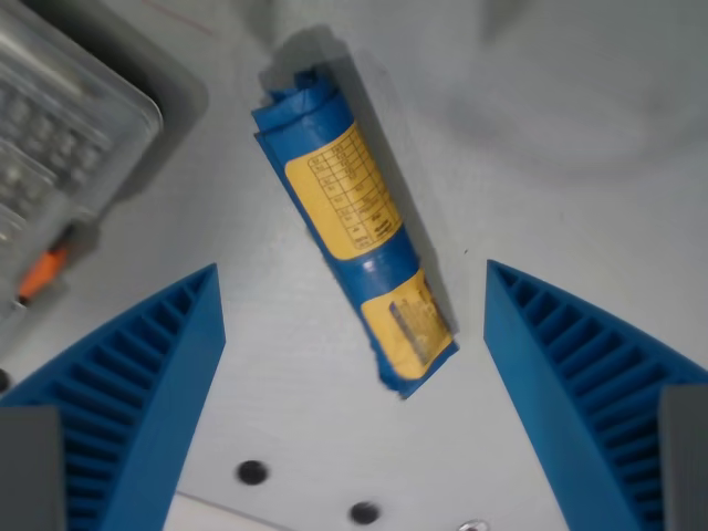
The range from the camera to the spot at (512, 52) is 10.8 in.
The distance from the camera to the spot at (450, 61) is 10.8 in.
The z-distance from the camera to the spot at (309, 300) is 12.6 in.
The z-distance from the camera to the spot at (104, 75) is 10.1 in.
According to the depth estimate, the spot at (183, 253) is 12.1 in from the camera.
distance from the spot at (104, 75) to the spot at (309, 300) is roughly 5.2 in
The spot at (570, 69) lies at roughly 10.9 in from the camera.
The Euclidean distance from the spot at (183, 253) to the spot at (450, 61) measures 5.7 in.
